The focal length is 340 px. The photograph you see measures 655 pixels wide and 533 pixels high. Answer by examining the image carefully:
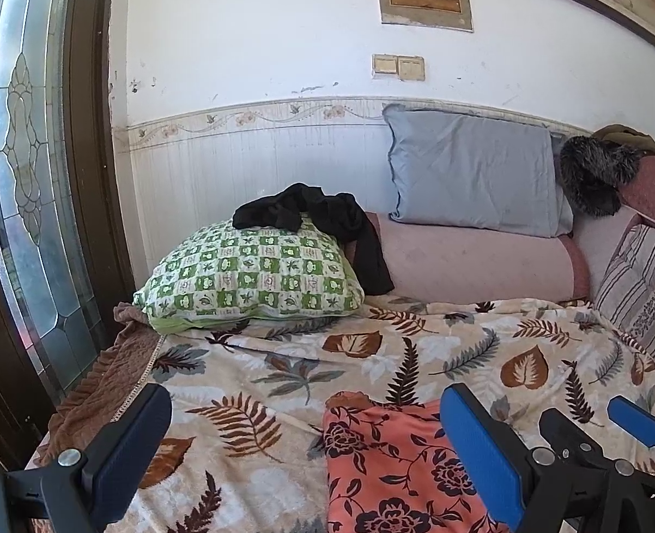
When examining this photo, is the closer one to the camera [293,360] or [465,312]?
[293,360]

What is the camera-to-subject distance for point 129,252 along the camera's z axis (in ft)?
3.807

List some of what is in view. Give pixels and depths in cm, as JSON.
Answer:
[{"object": "leaf-patterned blanket", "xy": [250, 369], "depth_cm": 63.0}, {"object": "coral floral garment", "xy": [392, 484], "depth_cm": 33.5}, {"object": "grey pillow", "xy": [474, 178], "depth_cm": 92.7}, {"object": "green checked pillow", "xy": [250, 276], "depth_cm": 72.0}, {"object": "crumpled black garment", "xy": [310, 211], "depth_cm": 88.9}]

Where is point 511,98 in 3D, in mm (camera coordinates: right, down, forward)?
(655, -598, 943)

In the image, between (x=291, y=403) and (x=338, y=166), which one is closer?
(x=291, y=403)

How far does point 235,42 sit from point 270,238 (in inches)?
29.71

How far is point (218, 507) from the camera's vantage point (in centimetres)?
33.3

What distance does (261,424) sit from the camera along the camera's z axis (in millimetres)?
492

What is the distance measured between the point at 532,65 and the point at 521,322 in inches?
36.06

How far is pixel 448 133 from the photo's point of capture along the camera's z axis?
0.917m

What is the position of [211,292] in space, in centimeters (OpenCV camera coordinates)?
(-25.0, 5.5, 69.3)

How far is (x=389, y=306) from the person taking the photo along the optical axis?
0.857 metres

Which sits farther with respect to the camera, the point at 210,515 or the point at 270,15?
the point at 270,15

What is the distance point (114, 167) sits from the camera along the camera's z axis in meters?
1.021

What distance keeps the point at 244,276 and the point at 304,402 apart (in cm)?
30.7

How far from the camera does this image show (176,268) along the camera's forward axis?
730 millimetres

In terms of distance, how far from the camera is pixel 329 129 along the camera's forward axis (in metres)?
1.040

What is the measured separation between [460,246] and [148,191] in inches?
44.38
